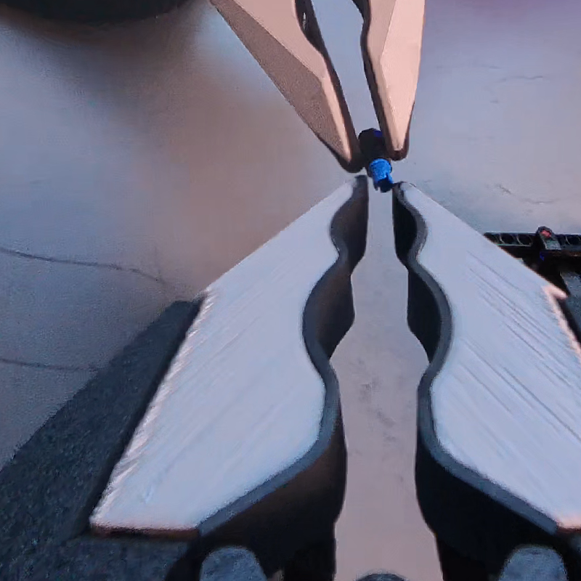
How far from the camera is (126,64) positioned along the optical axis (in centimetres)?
26.7

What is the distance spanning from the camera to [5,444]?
0.18m

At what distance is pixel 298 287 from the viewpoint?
0.328ft

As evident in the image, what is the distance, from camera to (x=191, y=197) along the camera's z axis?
0.759 feet

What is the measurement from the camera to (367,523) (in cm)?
17.4

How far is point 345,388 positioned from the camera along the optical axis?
0.20 metres
